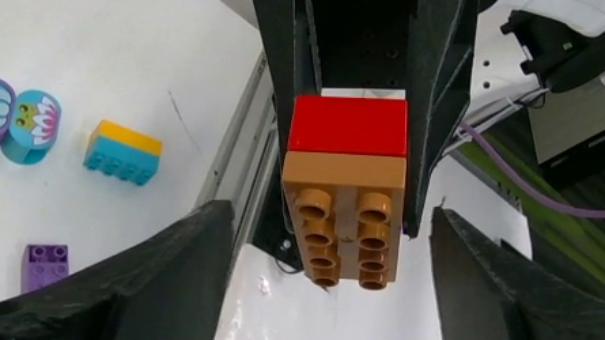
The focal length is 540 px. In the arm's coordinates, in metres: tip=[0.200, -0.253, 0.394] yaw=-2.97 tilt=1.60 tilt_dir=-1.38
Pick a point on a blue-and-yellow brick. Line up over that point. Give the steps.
Blue-and-yellow brick: pixel (124, 153)
Spot straight below the gripper: (327, 216)
Offset right in the image ≈ 0.002 m
Offset up in the image ≈ 0.257 m
Image right, in the arm's axes = (cos(yaw), sin(yaw)) = (cos(-2.97), sin(-2.97)) = (-0.985, -0.171)
Image up, in the arm's axes = (-sin(yaw), cos(yaw)) = (0.171, -0.985)
Move = offset right × image right + offset up × image up = 0.002 × (-0.985, -0.171) + 0.257 × (0.171, -0.985) = (0.042, -0.253) m
Goal = tip + move = (0.200, -0.253) + (0.042, -0.253) = (0.242, -0.506) m
Length of the move = √(0.042² + (-0.253)²) = 0.256 m
Lined up before the move (within 0.02 m)? 0.256 ≥ 0.02, so no
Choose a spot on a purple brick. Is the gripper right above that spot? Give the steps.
Purple brick: pixel (45, 261)
Spot straight below the gripper: (327, 216)
Offset right in the image ≈ -0.022 m
Offset up in the image ≈ 0.135 m (as if seen from straight overhead; perspective puts the point's pixel below the landing spot)
Image right, in the arm's axes = (cos(yaw), sin(yaw)) = (cos(-2.97), sin(-2.97)) = (-0.985, -0.171)
Image up, in the arm's axes = (-sin(yaw), cos(yaw)) = (0.171, -0.985)
Move = offset right × image right + offset up × image up = -0.022 × (-0.985, -0.171) + 0.135 × (0.171, -0.985) = (0.045, -0.129) m
Goal = tip + move = (0.200, -0.253) + (0.045, -0.129) = (0.245, -0.382) m
Length of the move = √(0.045² + (-0.129)²) = 0.137 m
Lined up (within 0.02 m)? 0.137 ≥ 0.02, so no
